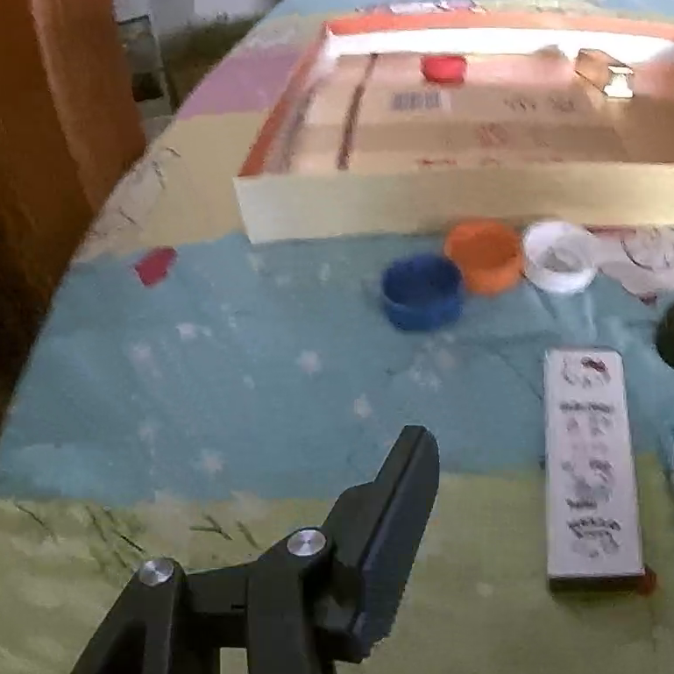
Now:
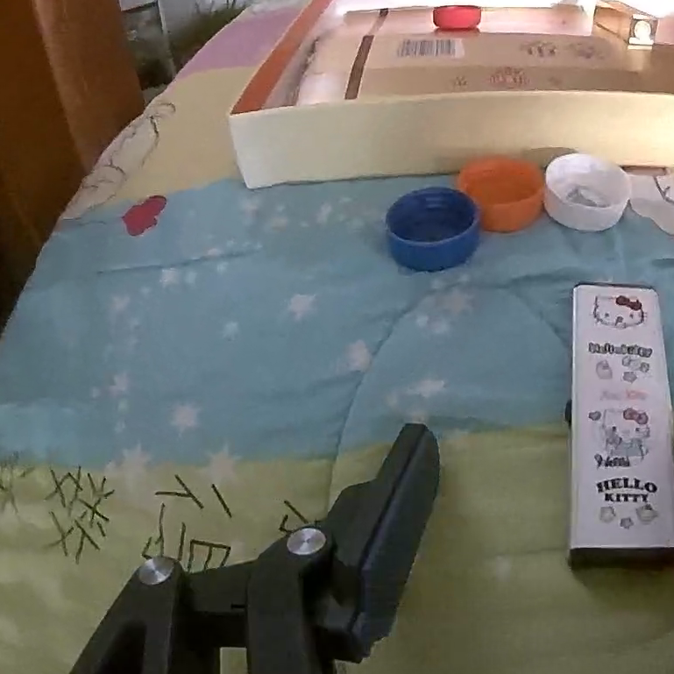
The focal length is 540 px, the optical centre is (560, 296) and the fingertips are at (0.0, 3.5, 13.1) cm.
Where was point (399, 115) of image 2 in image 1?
[391, 184]
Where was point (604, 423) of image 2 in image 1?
[573, 472]
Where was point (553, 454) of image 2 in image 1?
[531, 496]
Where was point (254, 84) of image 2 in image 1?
[257, 145]
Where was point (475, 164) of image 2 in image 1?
[460, 227]
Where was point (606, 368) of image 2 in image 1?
[575, 424]
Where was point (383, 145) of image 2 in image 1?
[376, 209]
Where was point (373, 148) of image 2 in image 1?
[367, 212]
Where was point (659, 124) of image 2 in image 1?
[629, 190]
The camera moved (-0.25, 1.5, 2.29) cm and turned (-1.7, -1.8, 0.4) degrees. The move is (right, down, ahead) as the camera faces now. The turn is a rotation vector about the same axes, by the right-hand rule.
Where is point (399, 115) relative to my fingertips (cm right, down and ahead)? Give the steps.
Match in image 1: (391, 184)
Lens distortion: too large to triangulate
Depth ≈ 17.7 cm
Right of the camera ≈ -5.7 cm
Down from the camera ≈ -6.4 cm
Offset = (right, down, depth) − fingertips = (-5.7, -6.4, 17.7) − (0.0, 3.5, 13.1) = (-5.7, -9.9, 4.6) cm
Is that point where the fingertips would close? no
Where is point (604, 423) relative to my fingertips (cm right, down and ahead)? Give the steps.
Match in image 1: (573, 472)
Lens distortion: too large to triangulate
Depth ≈ 12.2 cm
Right of the camera = (x − centre x) × depth / focal length = (604 − 560) × 12.2 / 540 = 1.0 cm
Down from the camera = (y − centre y) × depth / focal length = (423 − 296) × 12.2 / 540 = 2.9 cm
Offset = (right, down, depth) − fingertips = (1.0, 2.9, 12.2) − (0.0, 3.5, 13.1) = (1.0, -0.6, -0.9) cm
Is that point where the fingertips would close? yes
